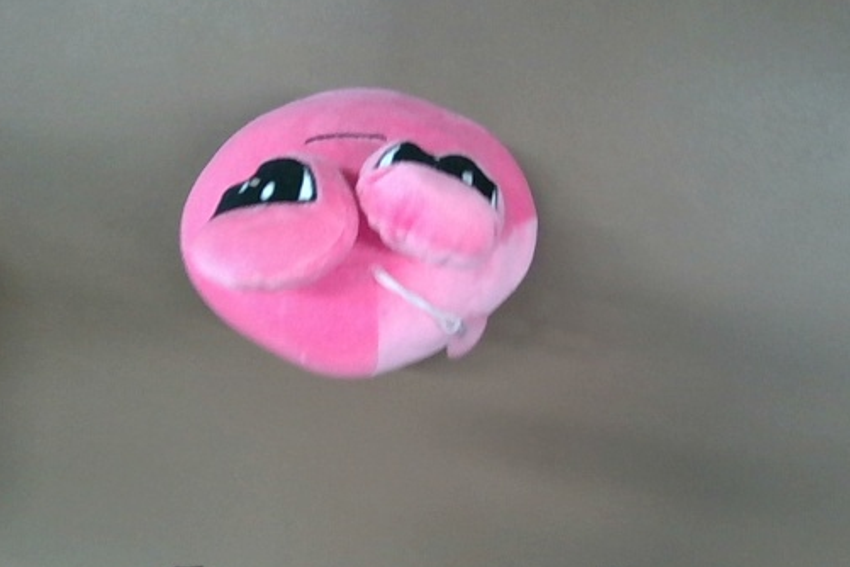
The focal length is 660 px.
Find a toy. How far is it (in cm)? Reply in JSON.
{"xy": [421, 252], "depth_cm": 23.1}
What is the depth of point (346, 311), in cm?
28.1
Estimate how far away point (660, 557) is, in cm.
50.0
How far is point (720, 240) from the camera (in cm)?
42.3
